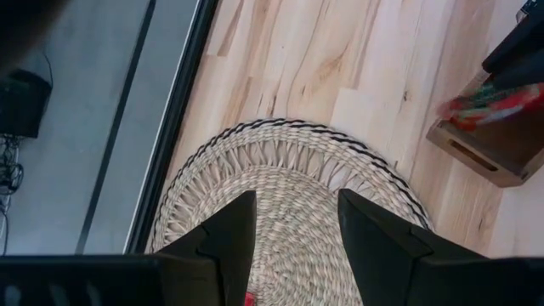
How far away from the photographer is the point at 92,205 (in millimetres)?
1869

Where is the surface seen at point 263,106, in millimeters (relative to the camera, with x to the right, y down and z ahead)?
(-14, -63, 359)

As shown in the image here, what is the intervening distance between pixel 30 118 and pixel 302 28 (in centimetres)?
272.8

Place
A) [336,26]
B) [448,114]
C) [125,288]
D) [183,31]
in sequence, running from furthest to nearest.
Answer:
[183,31] > [336,26] > [448,114] > [125,288]

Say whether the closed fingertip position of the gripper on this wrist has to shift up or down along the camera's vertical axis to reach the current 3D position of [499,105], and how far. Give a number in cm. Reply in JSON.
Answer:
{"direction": "up", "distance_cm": 5.6}

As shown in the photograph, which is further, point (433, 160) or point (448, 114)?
point (433, 160)

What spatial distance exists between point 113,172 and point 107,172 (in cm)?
6.0

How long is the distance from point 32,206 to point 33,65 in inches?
50.94

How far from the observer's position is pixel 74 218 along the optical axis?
6.323 ft

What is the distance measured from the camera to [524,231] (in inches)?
9.11

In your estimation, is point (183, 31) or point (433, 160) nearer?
point (433, 160)

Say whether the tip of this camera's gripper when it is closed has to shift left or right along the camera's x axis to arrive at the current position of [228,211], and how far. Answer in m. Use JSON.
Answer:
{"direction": "left", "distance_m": 0.024}

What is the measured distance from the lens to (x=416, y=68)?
11.34 inches

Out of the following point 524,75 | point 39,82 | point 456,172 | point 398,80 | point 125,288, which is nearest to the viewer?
point 125,288

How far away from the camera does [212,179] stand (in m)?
0.369

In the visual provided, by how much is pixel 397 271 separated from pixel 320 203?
24.3 cm

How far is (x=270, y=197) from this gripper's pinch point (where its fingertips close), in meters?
0.223

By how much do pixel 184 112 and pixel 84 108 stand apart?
2.093 m

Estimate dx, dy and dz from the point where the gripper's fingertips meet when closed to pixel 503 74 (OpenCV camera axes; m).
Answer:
(0.130, -0.069, 0.057)

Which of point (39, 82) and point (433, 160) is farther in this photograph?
point (39, 82)

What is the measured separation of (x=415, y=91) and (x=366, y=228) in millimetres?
254

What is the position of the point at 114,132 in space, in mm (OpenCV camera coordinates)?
(-1090, -158, 1870)

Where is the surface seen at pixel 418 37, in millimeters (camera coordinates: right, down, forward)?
(155, -126, 292)

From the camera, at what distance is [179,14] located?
5.759 ft

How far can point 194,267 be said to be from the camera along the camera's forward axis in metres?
0.047

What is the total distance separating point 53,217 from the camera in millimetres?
2022

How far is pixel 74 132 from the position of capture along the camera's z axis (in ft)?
6.738
